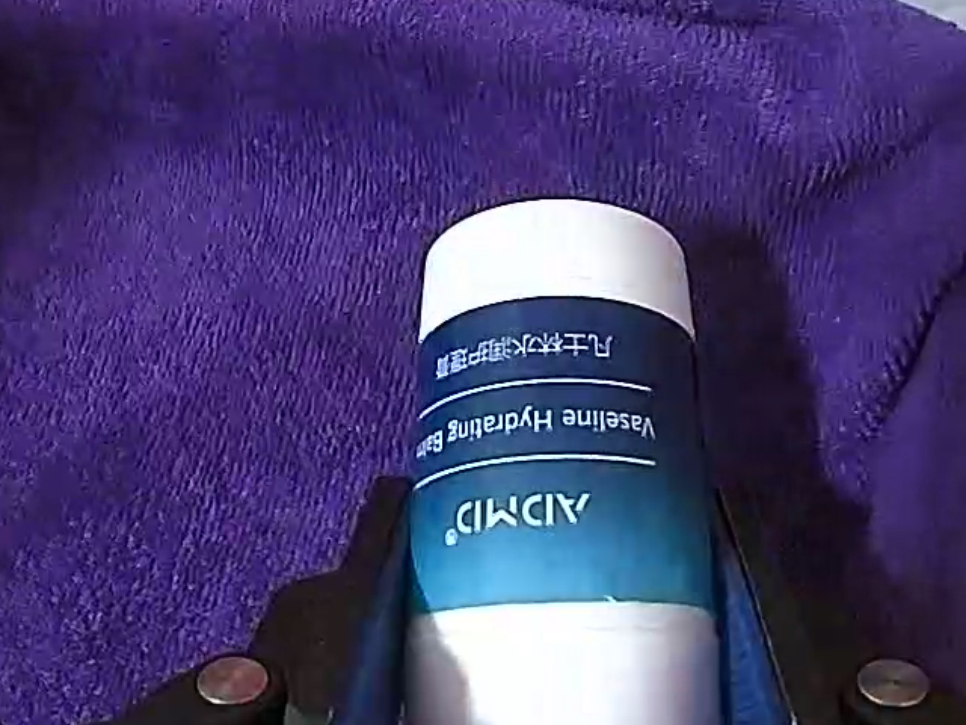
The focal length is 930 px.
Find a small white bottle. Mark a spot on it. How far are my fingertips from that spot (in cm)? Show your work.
Where the fingertips would meet: at (570, 526), depth ≈ 12.9 cm
Small white bottle: at (563, 615), depth ≈ 8.3 cm
Ahead = object depth − fingertip depth = 8.3 − 12.9 = -4.6 cm
Right of the fingertips ≈ -0.1 cm
Down from the fingertips ≈ -0.4 cm
Straight-line distance = √(ahead² + right² + down²) = √((-4.6)² + (-0.1)² + (-0.4)²) = 4.6 cm
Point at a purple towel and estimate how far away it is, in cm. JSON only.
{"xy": [27, 349], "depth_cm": 14.1}
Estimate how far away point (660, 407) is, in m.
0.098
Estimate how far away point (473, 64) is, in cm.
12.9
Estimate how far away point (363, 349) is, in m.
0.138
